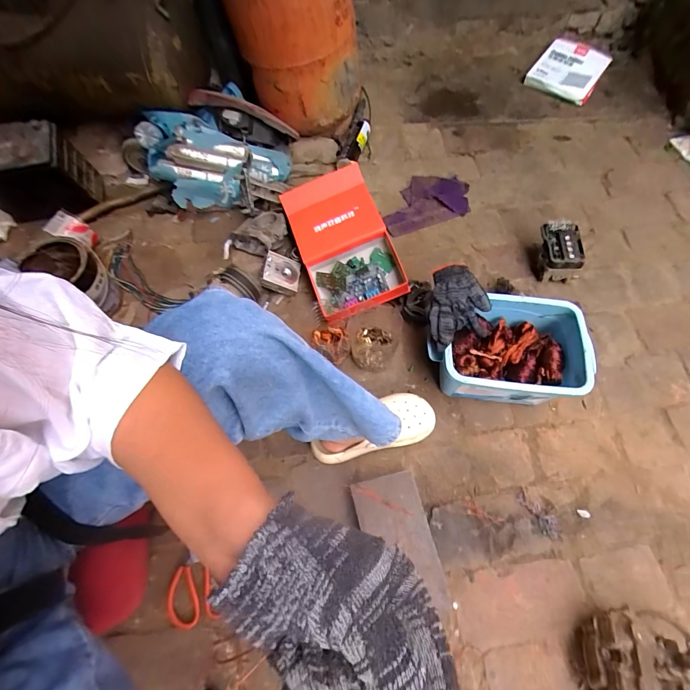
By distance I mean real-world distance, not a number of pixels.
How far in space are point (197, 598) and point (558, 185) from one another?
131.6 cm

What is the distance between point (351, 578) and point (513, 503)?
0.674m

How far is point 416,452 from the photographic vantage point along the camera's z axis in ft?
2.544

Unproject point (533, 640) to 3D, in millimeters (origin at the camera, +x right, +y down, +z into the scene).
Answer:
(321, 504, 637)

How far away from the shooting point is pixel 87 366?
271 millimetres

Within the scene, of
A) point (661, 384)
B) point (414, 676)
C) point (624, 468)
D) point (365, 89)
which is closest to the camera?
point (414, 676)

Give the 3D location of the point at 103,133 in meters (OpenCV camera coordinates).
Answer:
(-0.696, -0.609, 1.074)

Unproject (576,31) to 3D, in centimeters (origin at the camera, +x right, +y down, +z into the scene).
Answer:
(67.7, -91.7, 109.2)

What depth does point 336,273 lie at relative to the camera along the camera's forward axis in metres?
0.879

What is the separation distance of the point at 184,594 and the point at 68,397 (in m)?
0.594

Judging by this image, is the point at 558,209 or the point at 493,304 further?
the point at 558,209

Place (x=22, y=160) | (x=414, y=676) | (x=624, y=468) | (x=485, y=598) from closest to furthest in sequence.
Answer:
(x=414, y=676)
(x=485, y=598)
(x=624, y=468)
(x=22, y=160)

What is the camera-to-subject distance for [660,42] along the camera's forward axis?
102.0 cm

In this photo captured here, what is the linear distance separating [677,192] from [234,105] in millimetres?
1179

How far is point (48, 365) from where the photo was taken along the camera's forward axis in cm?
24.5

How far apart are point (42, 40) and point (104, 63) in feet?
0.529

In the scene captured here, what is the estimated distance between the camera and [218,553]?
0.650 ft

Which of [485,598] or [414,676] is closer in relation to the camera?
[414,676]

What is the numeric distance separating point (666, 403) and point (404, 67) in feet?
4.245

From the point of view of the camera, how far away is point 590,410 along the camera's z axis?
785mm

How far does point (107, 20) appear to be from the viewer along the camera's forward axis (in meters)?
0.844

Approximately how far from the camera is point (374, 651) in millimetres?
153
